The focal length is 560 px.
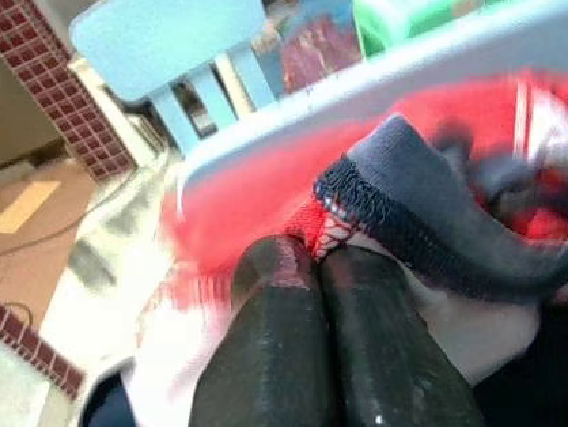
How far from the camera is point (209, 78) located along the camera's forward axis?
108.5cm

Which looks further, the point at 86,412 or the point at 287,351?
the point at 86,412

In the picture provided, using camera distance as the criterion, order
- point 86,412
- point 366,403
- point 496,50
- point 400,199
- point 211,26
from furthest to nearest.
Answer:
point 211,26 → point 496,50 → point 86,412 → point 400,199 → point 366,403

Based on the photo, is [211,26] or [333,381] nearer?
[333,381]

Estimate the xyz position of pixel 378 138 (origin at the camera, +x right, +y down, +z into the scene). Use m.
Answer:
(0.015, -0.012, 0.086)

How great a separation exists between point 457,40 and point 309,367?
0.377m

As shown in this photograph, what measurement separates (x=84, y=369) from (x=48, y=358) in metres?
0.111

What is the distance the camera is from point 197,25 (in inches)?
40.68

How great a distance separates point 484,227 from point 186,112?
3.537 ft

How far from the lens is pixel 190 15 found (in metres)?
1.025

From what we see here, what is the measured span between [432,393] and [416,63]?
36.7 cm

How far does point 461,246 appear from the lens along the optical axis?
91 mm

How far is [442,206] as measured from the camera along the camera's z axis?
0.088 m

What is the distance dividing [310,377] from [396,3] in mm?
1030

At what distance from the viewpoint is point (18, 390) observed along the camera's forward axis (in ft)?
3.365

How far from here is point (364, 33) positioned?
43.86 inches

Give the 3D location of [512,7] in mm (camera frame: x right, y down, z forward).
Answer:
(162, -145, 393)

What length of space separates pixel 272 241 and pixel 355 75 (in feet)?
1.116

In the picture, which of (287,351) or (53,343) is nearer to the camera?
(287,351)

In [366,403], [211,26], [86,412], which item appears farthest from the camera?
[211,26]

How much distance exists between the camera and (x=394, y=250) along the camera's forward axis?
8.7 cm

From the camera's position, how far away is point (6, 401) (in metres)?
0.996

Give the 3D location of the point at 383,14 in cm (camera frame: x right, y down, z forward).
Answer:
(17.8, -35.4, 99.0)
